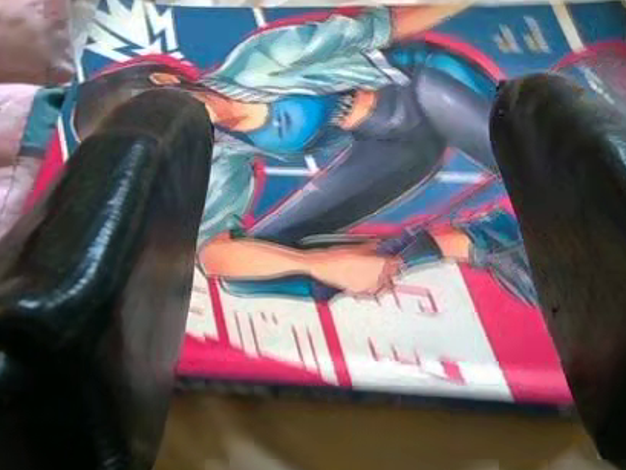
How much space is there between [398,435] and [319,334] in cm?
3.6

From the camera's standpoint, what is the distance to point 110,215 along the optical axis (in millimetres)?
62

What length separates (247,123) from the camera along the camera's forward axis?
22.0 cm

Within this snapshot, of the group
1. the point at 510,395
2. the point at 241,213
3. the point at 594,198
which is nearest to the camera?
the point at 594,198

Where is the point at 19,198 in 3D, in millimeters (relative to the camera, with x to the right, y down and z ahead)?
(-96, -12, 207)

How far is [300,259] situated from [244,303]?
2.2 cm

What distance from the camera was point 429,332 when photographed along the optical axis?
0.179 meters

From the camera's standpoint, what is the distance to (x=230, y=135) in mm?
218

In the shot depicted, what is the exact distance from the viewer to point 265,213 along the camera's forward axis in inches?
7.97

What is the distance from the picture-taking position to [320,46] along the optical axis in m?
0.233

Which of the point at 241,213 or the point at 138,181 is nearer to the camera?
the point at 138,181

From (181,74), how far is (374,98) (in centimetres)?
7.4

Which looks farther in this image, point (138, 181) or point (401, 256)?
point (401, 256)

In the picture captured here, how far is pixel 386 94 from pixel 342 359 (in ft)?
0.320

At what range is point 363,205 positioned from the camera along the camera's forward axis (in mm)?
201

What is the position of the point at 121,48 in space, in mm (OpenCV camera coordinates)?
(-74, -73, 238)

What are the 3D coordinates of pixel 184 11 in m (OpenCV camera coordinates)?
(-0.052, -0.091, 0.247)

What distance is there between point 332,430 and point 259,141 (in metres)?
0.098

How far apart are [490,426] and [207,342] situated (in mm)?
84

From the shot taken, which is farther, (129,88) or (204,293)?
(129,88)

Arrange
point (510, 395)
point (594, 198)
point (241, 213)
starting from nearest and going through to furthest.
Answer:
point (594, 198)
point (510, 395)
point (241, 213)

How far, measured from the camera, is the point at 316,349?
0.590ft

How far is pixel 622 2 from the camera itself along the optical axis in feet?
0.695
